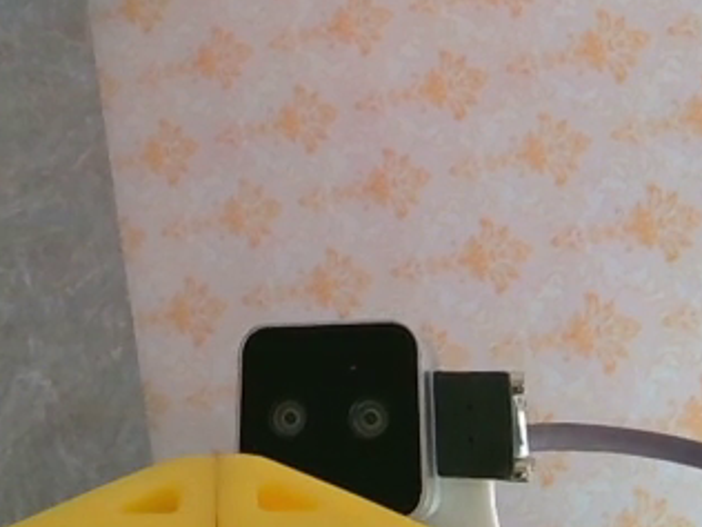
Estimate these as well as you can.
Query: What's the z-distance of the surface at (376, 219) from the camera (mm)? Tell me briefly.
Result: About 721 mm from the camera.
Query: distance from camera to the surface at (496, 470) (mm)? Tell me briefly.
Result: The camera is 194 mm from the surface at (496, 470).
Query: What's the 3D distance the surface at (145, 441) to the surface at (585, 172) (mm)? Tell me briefly.
Result: ~394 mm
